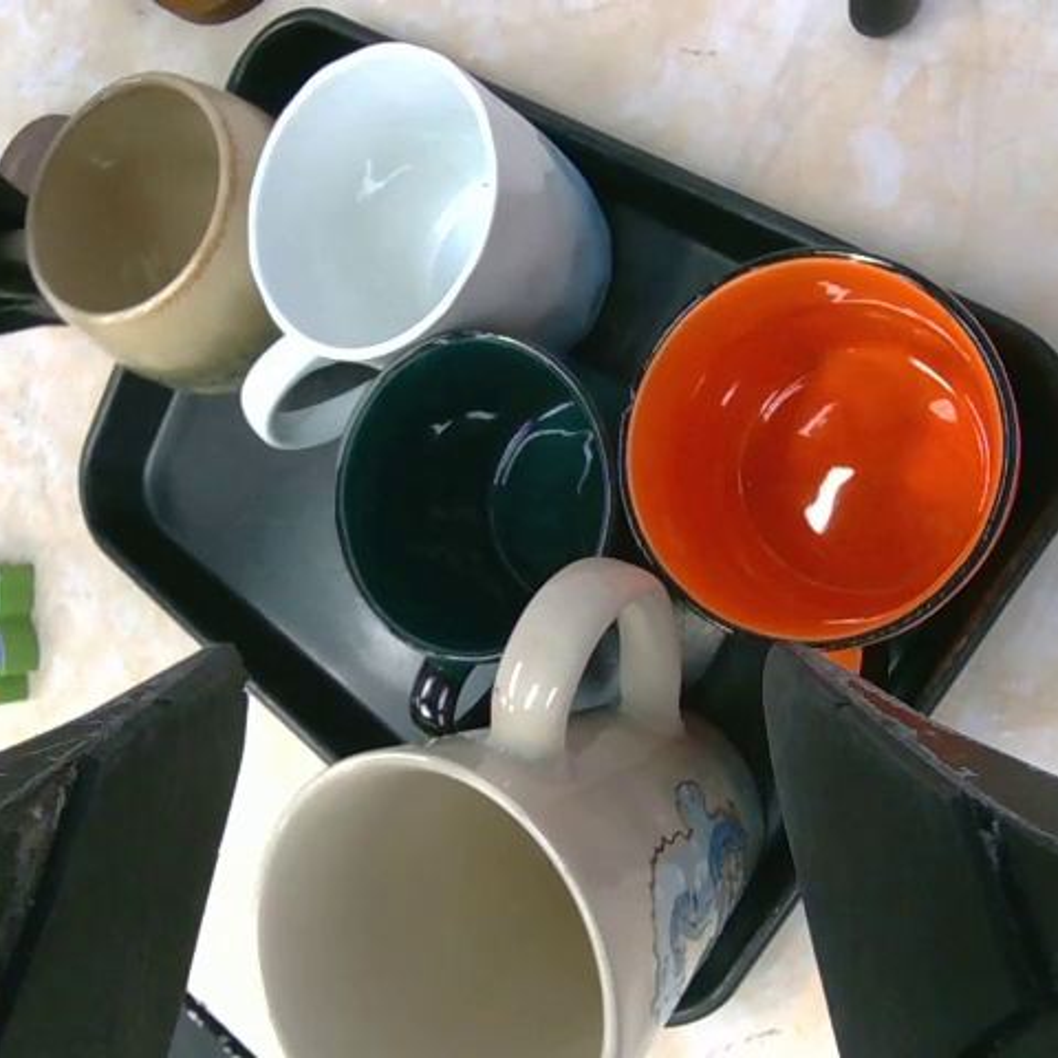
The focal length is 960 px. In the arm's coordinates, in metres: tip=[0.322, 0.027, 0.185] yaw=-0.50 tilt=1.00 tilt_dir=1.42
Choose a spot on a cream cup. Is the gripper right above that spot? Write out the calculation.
Cream cup: pixel (521, 904)
Where the gripper would land: (767, 622)
Gap right in the picture ≈ -0.046 m
Gap up in the picture ≈ -0.073 m
Picture right, in the arm's axes = (cos(yaw), sin(yaw)) = (cos(-0.50), sin(-0.50)) = (0.878, -0.479)
Picture up, in the arm's axes = (-sin(yaw), cos(yaw)) = (0.479, 0.878)
Move = gap right * picture right + gap up * picture up = -0.046 * (0.878, -0.479) + (-0.073) * (0.479, 0.878) = (-0.075, -0.042) m
New position = tip + move = (0.322, 0.027) + (-0.075, -0.042) = (0.247, -0.015) m
Distance to move = sqrt((-0.075)^2 + (-0.042)^2) = 0.086 m
Lined up (within 0.02 m)? 0.086 >= 0.02, so no
